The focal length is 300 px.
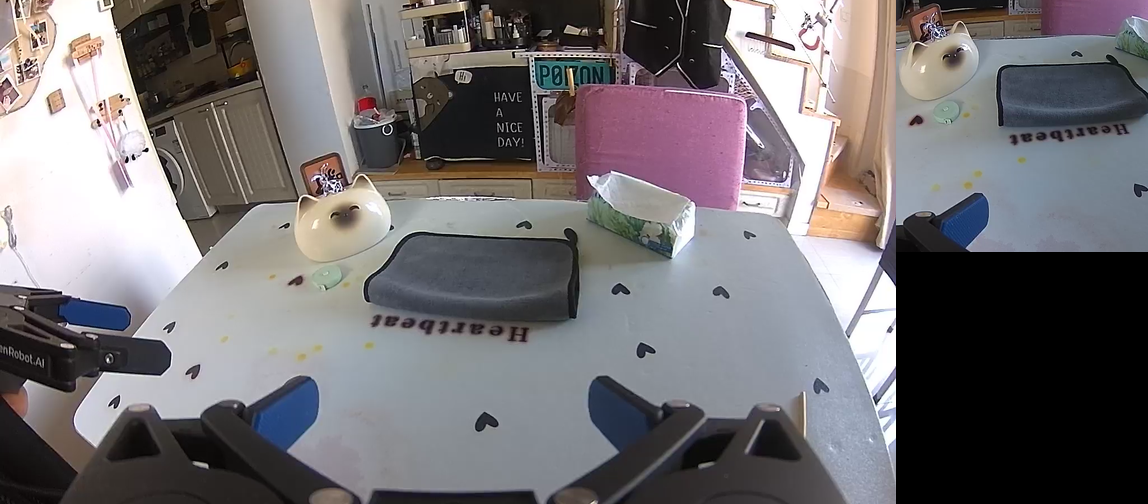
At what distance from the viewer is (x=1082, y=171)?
468mm

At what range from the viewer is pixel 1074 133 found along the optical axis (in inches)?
20.71

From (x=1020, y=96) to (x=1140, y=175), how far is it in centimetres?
26.8

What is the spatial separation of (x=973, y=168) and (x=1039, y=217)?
135 mm

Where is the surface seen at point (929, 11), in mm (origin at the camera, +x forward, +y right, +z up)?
(549, -194, 225)

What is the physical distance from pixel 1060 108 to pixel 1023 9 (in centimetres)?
153.3

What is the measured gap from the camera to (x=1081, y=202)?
429 mm

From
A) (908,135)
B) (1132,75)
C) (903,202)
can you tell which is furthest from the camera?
(1132,75)

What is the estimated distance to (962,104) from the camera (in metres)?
0.58

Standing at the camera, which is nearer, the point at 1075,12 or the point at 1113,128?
the point at 1113,128

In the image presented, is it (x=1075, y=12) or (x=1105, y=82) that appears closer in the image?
(x=1105, y=82)

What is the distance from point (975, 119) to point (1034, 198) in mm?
195

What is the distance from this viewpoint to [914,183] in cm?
45.4

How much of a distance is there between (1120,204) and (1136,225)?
4.2 centimetres

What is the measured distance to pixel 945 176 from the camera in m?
0.47

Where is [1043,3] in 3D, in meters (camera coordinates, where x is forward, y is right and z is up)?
(1.682, 0.105, 0.729)

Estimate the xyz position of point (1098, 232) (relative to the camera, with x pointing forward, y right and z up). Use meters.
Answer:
(0.394, 0.103, -0.152)

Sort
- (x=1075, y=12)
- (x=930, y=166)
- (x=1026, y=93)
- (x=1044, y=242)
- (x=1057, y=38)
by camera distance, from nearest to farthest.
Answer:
(x=1044, y=242)
(x=930, y=166)
(x=1026, y=93)
(x=1057, y=38)
(x=1075, y=12)

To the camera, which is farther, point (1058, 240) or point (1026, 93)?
point (1026, 93)

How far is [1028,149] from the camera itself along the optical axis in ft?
1.65

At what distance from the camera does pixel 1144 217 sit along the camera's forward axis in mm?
405

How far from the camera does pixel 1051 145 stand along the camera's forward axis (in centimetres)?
50.8

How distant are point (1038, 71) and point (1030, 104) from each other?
11.7 cm
